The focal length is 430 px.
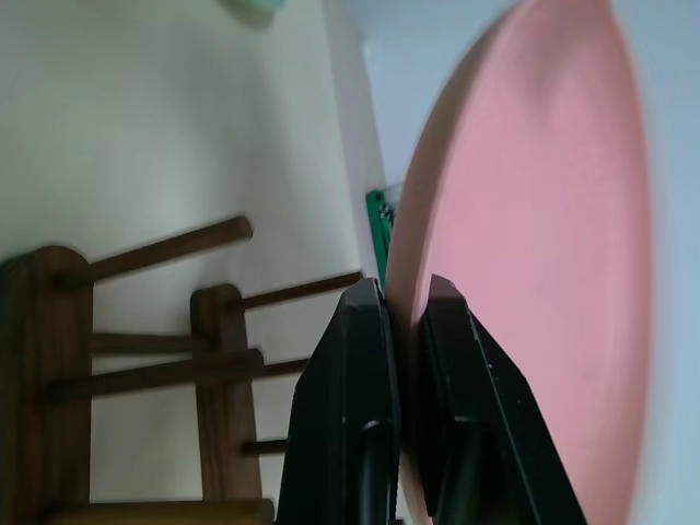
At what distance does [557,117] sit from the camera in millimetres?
162

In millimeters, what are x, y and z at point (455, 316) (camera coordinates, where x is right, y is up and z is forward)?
(19, -9, 73)

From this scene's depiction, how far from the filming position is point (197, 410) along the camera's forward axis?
227 mm

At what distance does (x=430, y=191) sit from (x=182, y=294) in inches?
7.78

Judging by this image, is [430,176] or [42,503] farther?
[42,503]

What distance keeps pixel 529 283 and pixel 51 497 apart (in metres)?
0.181

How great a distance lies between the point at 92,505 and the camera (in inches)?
5.54

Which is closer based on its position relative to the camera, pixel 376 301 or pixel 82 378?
pixel 376 301

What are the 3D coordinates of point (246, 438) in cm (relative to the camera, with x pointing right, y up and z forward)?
(-5.3, -9.6, 23.3)

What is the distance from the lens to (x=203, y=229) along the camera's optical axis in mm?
139

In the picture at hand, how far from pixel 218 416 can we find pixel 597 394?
185mm

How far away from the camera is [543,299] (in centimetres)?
16.8

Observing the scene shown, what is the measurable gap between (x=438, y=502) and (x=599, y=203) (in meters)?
0.174

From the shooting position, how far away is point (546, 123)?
15.8 cm

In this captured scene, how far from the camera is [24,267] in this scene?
0.155m

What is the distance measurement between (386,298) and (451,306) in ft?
0.039

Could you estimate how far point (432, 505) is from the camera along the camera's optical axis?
6.7 cm

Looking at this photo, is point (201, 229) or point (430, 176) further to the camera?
point (201, 229)

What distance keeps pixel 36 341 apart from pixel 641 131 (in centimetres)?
25.9

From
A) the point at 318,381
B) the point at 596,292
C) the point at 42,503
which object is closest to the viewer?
the point at 318,381

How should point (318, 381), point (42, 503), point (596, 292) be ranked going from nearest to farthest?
point (318, 381) < point (42, 503) < point (596, 292)

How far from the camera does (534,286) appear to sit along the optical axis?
16.3cm

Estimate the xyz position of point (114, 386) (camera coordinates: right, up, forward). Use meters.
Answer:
(-0.078, -0.043, 0.146)
